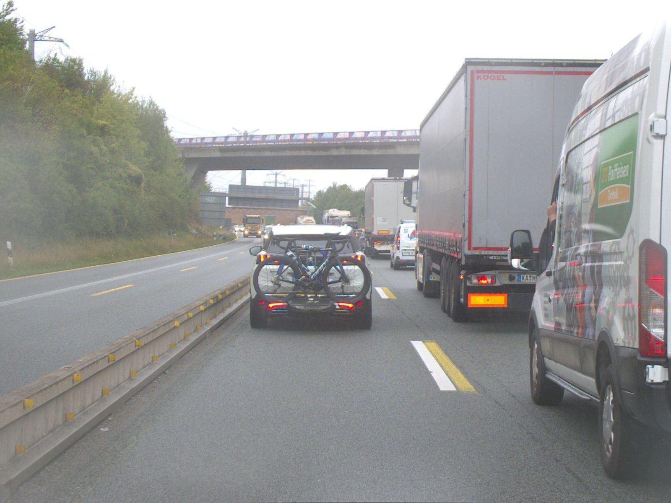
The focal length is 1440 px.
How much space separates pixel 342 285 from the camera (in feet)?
66.7

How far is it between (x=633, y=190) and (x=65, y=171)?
58.1 meters

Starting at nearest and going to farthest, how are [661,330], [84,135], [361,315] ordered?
[661,330] → [361,315] → [84,135]

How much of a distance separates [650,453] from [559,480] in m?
1.38

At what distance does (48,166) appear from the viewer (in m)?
61.7

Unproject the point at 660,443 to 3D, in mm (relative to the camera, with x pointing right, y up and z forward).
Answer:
(1731, -1014, 7623)

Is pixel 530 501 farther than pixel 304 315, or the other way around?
pixel 304 315

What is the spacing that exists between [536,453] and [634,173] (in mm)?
2409

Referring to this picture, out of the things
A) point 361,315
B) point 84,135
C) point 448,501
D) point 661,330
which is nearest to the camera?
point 661,330

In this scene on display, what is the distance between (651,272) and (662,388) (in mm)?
653

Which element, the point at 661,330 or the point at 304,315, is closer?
the point at 661,330

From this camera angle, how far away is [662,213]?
7.57 metres

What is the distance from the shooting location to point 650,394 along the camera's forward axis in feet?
25.0

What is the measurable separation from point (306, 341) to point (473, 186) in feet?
11.5

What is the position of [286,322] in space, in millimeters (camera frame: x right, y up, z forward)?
(-680, -979, 19891)

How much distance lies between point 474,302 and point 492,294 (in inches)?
12.9

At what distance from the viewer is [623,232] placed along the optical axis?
8578mm

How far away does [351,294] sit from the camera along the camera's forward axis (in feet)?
67.7

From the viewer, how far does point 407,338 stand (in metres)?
20.1

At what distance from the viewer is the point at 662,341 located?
24.7 ft

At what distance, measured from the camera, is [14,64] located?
7521 cm

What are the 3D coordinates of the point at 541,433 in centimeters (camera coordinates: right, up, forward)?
(156, -137, 1089)

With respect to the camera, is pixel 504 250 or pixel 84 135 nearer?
pixel 504 250
